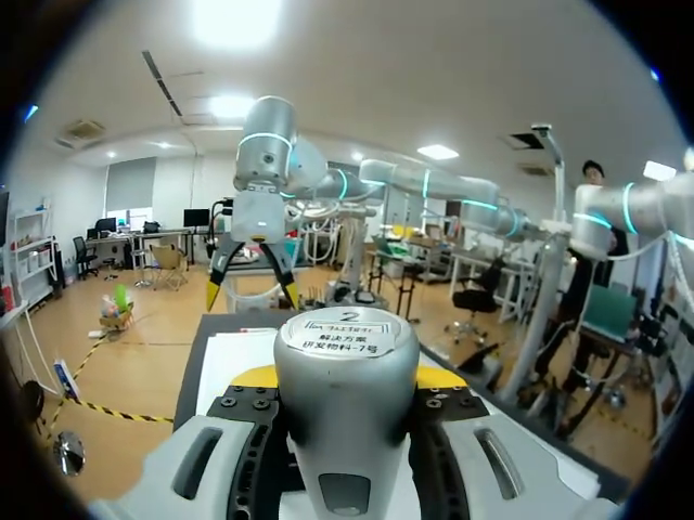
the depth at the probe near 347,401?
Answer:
6 centimetres.
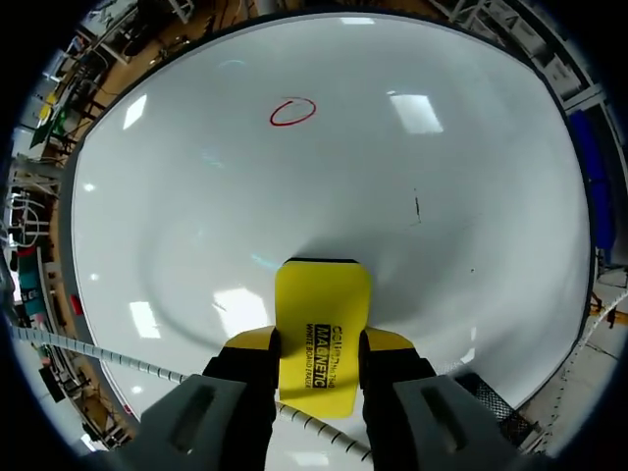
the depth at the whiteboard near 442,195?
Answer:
12 centimetres.
